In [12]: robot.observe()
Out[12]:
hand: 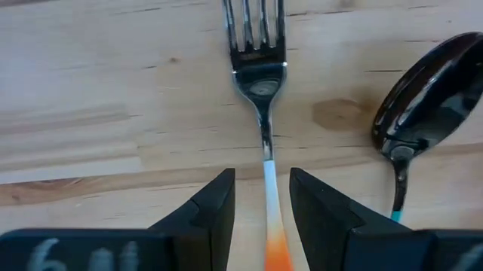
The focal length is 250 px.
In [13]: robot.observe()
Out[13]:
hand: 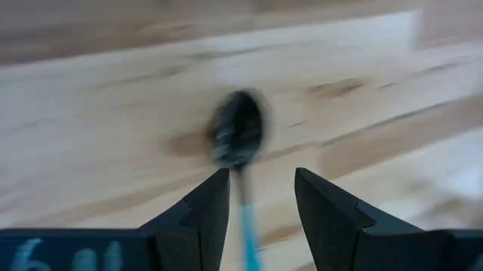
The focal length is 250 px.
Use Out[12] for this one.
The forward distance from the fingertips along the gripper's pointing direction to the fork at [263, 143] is 2.5 centimeters.
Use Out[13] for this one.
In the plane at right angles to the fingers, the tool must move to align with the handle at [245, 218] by 0.8 centimeters to the left and 7.8 centimeters down.
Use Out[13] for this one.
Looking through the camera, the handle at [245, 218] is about 20.5 centimeters away.
